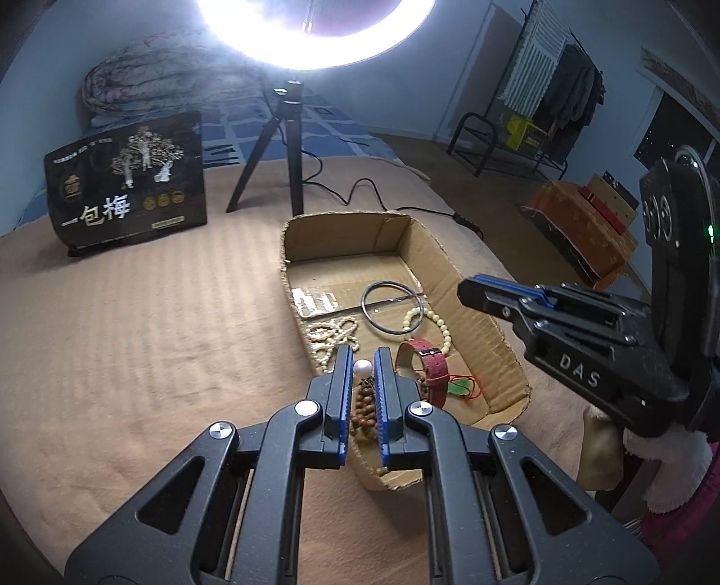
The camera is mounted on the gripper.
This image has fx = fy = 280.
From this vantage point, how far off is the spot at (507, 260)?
Around 107.6 centimetres.
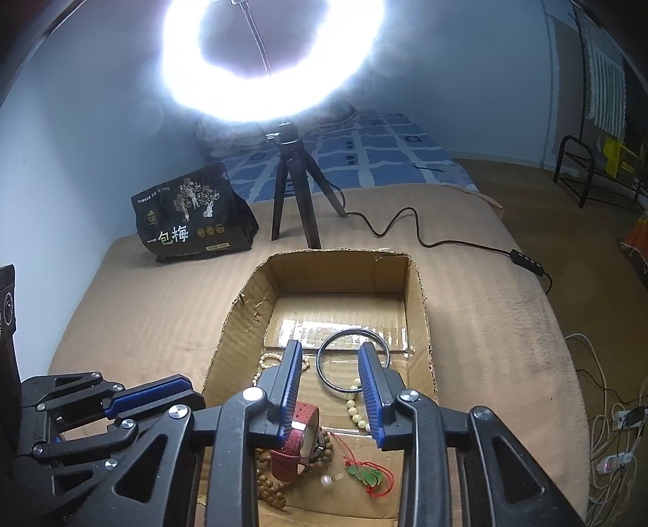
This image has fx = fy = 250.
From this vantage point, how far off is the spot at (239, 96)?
Around 22.4 centimetres.
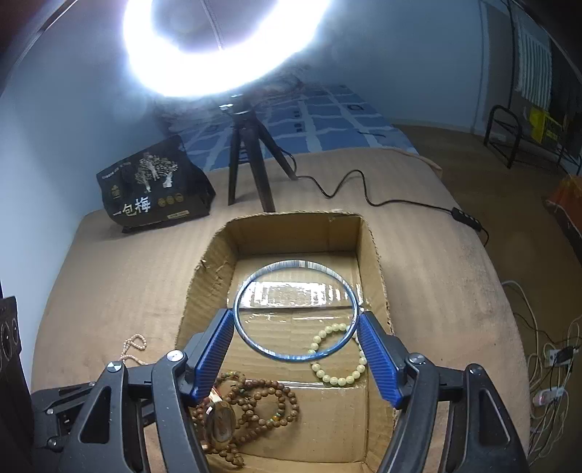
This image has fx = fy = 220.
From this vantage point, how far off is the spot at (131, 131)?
Around 67.7 centimetres.
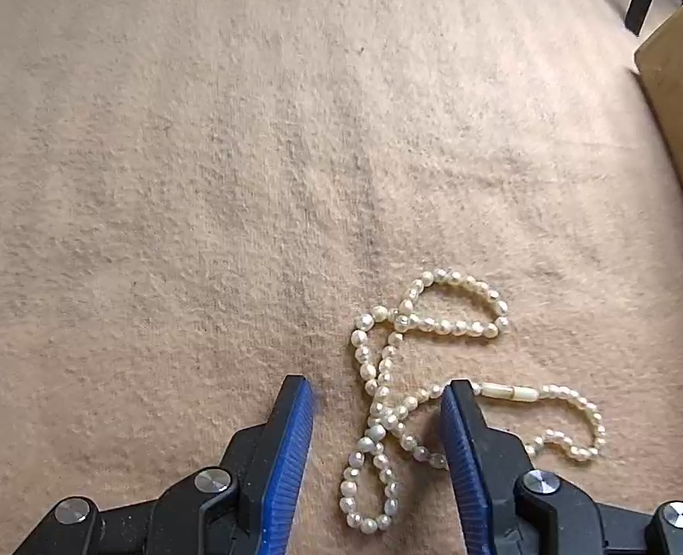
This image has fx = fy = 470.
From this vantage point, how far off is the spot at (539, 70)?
Around 18.6 centimetres.
